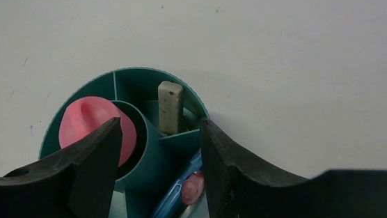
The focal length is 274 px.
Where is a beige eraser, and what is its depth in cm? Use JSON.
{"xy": [169, 106], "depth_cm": 23.6}
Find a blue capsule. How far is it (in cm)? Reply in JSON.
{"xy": [175, 200], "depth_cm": 21.3}
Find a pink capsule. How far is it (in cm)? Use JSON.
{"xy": [193, 188], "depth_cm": 17.4}
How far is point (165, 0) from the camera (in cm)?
40.5
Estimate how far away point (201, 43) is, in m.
0.356
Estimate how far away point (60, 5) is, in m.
0.457
